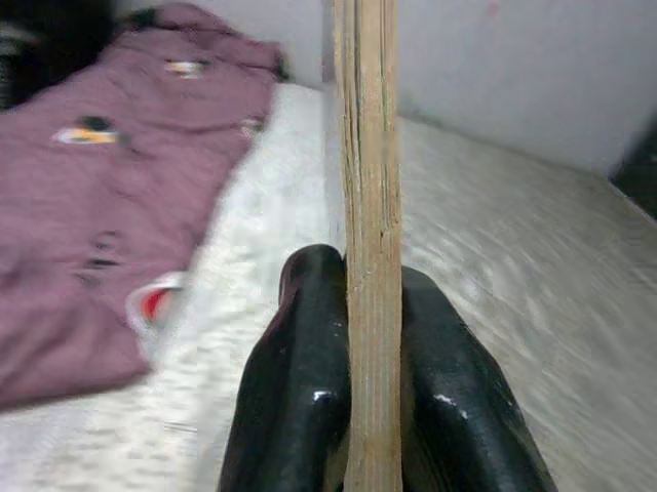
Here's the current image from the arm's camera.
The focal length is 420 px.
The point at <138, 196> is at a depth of 64.4 cm.
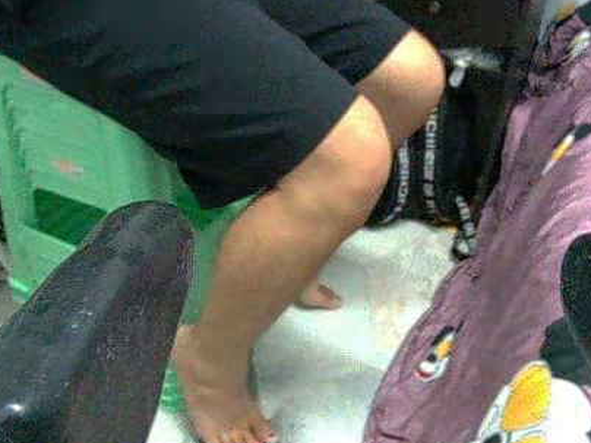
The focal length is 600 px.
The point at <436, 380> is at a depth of 94.7 cm.
